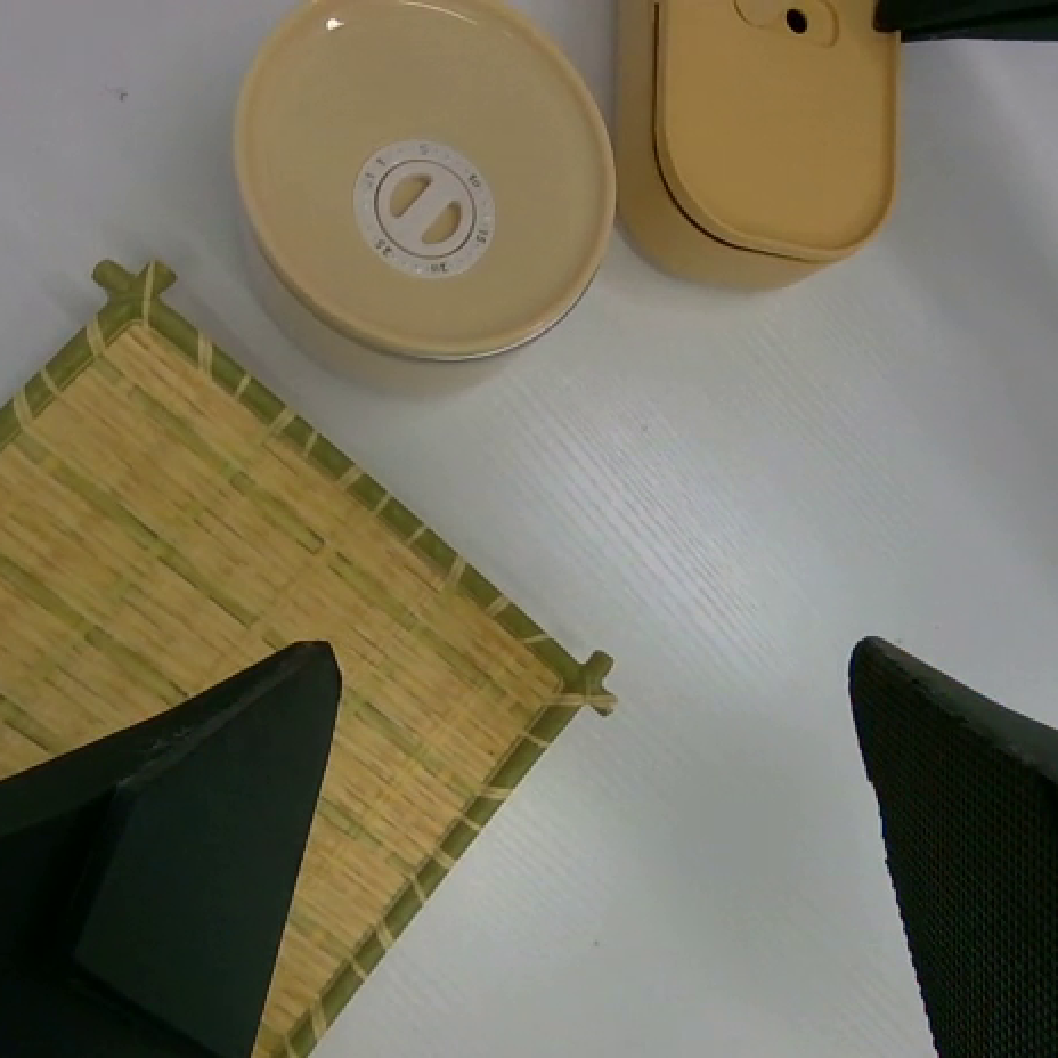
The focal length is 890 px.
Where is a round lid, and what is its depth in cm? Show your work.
Pixel: (422, 158)
Endpoints: (240, 180), (612, 180)
Size in pixels = 612 - 240 = 372 px
Physical size ~ 11.2 cm
Depth = focal length * physical size / size in pixels = 890 * 11.2 / 372 = 26.8 cm
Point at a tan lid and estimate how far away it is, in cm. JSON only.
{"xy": [774, 90], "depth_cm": 33.2}
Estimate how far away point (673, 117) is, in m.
0.319
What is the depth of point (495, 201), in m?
0.276
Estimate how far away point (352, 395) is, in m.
0.323
